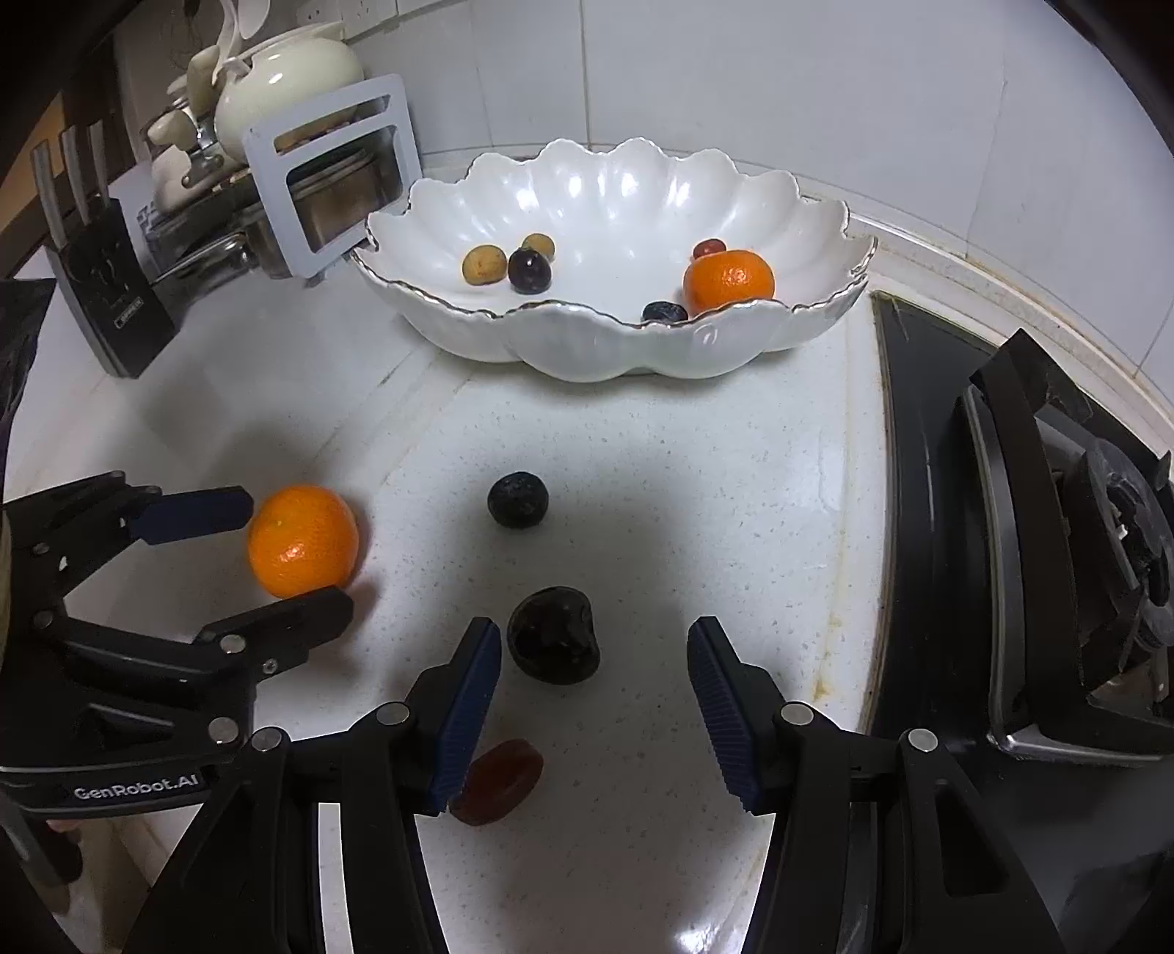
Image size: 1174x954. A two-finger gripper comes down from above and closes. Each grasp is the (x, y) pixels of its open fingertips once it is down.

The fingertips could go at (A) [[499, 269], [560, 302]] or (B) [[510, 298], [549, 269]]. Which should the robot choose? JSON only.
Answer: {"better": "B", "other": "blocked"}

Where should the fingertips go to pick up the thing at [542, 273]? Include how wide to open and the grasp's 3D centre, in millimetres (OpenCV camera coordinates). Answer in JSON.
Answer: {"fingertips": [[498, 308], [556, 261]], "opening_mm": 63, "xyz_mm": [-38, -131, 243]}

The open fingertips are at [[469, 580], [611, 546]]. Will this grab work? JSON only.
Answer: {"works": false, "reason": "misses"}

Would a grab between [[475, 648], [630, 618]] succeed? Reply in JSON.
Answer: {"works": true}

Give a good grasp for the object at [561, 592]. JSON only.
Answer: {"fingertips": [[484, 673], [627, 612]]}

